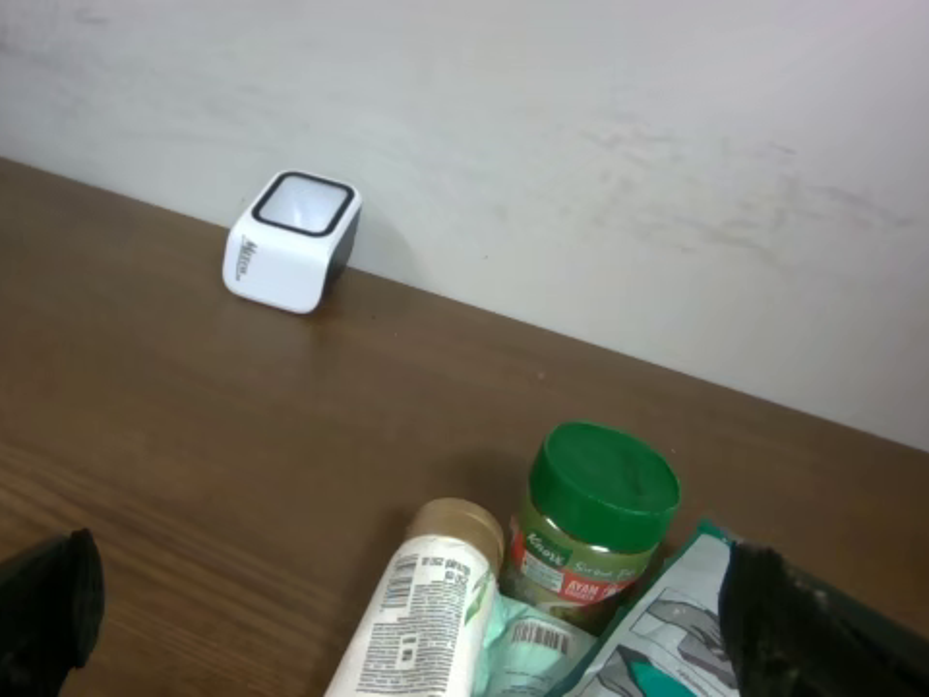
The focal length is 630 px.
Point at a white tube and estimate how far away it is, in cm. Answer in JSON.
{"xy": [413, 620], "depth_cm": 24.5}
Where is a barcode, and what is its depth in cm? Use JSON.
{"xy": [535, 636], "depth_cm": 26.6}
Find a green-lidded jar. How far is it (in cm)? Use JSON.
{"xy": [597, 523], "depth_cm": 26.7}
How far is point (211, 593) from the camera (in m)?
0.286
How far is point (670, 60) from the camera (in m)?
0.512
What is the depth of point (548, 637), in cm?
26.6
